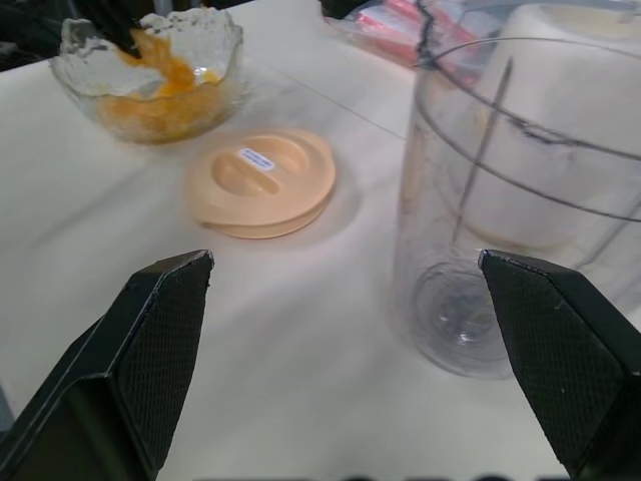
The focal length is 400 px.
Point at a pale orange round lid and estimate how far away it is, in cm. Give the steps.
Position in the image: (263, 182)
Opposite edges: (185, 183), (334, 183)
Apparent size = 334 - 185 = 149 px
Actual size: about 12.2 cm
Depth = focal length * actual size / apparent size = 400 * 12.2 / 149 = 32.8 cm
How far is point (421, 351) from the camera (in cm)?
24.4
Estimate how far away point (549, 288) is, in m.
0.07
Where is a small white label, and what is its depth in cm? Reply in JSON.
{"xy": [256, 159], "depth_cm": 33.6}
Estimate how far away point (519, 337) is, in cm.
8.3
